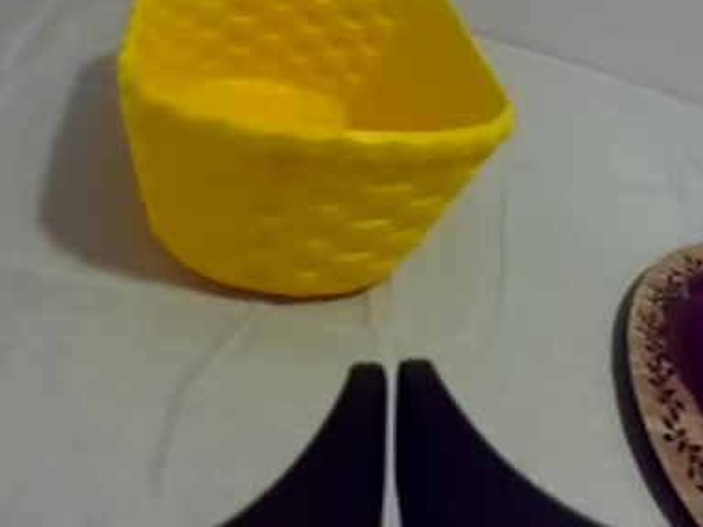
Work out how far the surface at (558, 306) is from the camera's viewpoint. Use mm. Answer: 429 millimeters
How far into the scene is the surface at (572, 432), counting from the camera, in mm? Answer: 356 millimeters
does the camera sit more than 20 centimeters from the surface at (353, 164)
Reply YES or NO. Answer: YES
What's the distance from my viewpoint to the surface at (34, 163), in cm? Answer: 41.6 centimeters
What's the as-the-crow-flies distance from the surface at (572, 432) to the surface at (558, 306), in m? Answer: 0.096 meters
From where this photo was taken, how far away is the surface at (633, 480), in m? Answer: 0.340 meters
